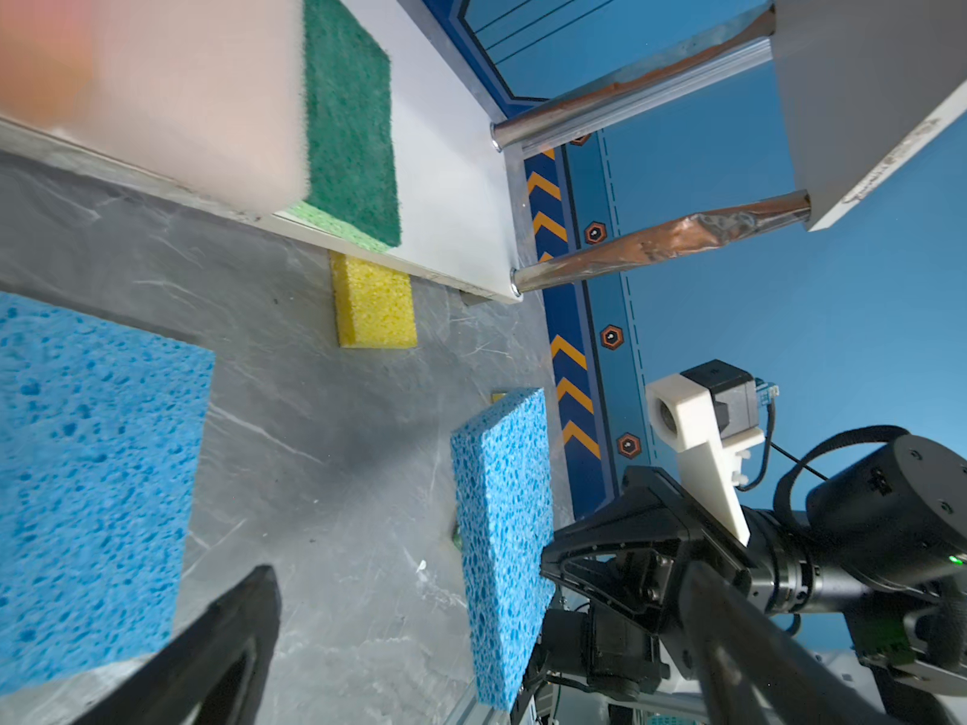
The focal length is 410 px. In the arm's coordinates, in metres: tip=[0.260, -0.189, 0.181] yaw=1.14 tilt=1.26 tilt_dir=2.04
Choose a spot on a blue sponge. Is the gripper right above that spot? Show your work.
Blue sponge: at (56, 509)
Where the gripper would land: (126, 568)
Offset right in the image ≈ -0.027 m
Offset up in the image ≈ 0.020 m
Image right, in the arm's axes = (cos(yaw), sin(yaw)) = (cos(1.14), sin(1.14)) = (0.418, 0.909)
Image up, in the arm's axes = (-sin(yaw), cos(yaw)) = (-0.909, 0.418)
Move = offset right × image right + offset up × image up = -0.027 × (0.418, 0.909) + 0.020 × (-0.909, 0.418) = (-0.029, -0.016) m
New position = tip + move = (0.260, -0.189) + (-0.029, -0.016) = (0.231, -0.205) m
Distance to move = √((-0.029)² + (-0.016)²) = 0.033 m
Lined up (within 0.02 m)? 0.033 ≥ 0.02, so no
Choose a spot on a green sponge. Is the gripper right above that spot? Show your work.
Green sponge: at (350, 205)
Where the gripper would land: (126, 568)
Offset right in the image ≈ 0.019 m
Offset up in the image ≈ 0.152 m
Image right, in the arm's axes = (cos(yaw), sin(yaw)) = (cos(1.14), sin(1.14)) = (0.418, 0.909)
Image up, in the arm's axes = (-sin(yaw), cos(yaw)) = (-0.909, 0.418)
Move = offset right × image right + offset up × image up = 0.019 × (0.418, 0.909) + 0.152 × (-0.909, 0.418) = (-0.130, 0.081) m
New position = tip + move = (0.260, -0.189) + (-0.130, 0.081) = (0.130, -0.108) m
Distance to move = √((-0.130)² + 0.081²) = 0.153 m
Lined up (within 0.02 m)? 0.153 ≥ 0.02, so no
